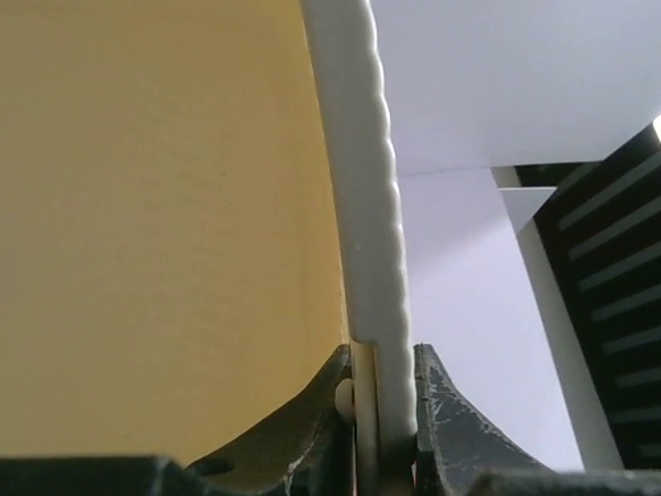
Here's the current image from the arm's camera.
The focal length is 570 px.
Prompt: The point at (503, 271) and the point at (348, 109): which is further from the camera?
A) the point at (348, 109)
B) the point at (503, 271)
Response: B

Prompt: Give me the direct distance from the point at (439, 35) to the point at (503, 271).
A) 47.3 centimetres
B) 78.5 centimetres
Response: A

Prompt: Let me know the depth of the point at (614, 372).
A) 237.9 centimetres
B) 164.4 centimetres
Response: A

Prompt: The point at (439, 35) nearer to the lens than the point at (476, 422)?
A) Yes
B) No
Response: B

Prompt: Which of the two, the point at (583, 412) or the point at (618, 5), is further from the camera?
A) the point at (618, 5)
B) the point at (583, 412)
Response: B

